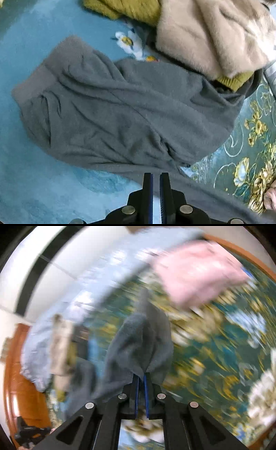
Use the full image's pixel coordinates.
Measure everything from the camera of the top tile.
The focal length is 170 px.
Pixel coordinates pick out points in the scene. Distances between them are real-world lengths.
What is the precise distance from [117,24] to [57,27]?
117 millimetres

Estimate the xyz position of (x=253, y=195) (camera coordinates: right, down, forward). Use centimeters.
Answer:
(36.0, 25.4, 37.8)

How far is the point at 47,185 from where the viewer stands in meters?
0.24

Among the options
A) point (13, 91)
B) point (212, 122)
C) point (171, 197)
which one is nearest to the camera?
point (171, 197)

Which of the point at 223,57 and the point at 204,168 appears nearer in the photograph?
the point at 223,57

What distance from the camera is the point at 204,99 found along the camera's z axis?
0.31 metres

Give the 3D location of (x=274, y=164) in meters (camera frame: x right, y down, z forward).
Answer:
(0.477, 0.168, 0.415)

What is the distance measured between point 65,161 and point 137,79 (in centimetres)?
18.1

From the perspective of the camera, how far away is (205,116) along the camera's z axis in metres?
0.31

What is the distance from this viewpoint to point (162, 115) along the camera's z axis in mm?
280

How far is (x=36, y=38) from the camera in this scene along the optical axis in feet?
0.80

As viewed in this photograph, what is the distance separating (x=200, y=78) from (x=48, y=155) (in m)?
0.31

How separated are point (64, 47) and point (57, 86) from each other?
0.07 metres

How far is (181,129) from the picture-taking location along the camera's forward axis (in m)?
0.29

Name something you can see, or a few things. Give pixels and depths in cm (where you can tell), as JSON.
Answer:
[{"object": "beige fluffy sweater", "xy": [214, 34], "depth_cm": 24.8}, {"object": "teal floral blanket", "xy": [7, 165]}, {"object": "grey sweatpants", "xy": [122, 112], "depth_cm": 26.6}]

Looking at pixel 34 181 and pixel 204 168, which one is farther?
pixel 204 168

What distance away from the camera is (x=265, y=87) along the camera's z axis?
41.4 cm

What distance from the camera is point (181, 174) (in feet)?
0.98
